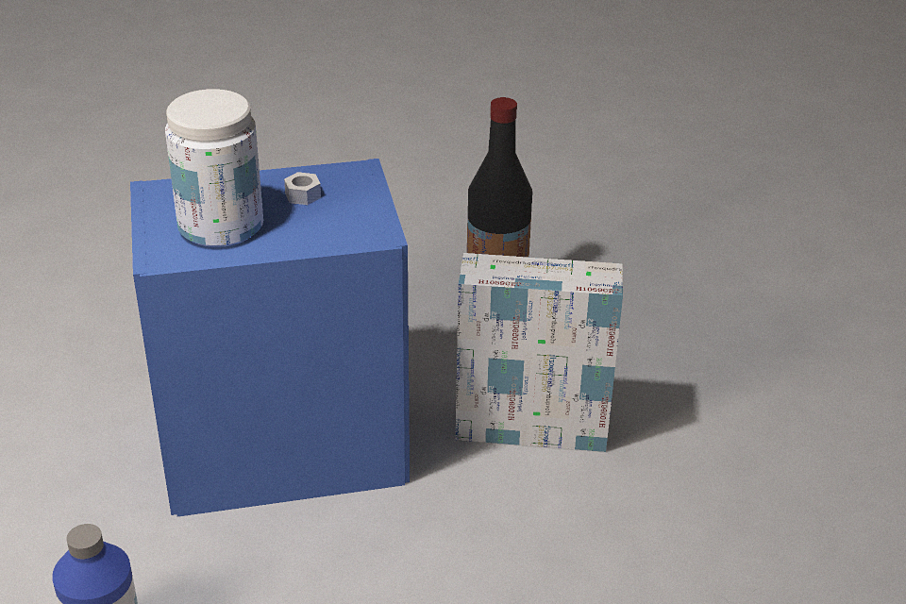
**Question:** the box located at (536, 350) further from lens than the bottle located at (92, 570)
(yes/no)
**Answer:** Yes.

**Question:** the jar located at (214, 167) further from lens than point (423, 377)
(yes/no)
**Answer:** No.

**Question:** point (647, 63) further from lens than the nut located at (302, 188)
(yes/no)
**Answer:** Yes.

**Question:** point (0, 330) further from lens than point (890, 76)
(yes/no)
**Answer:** No.

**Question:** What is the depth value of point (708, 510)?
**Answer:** About 1.40 m.

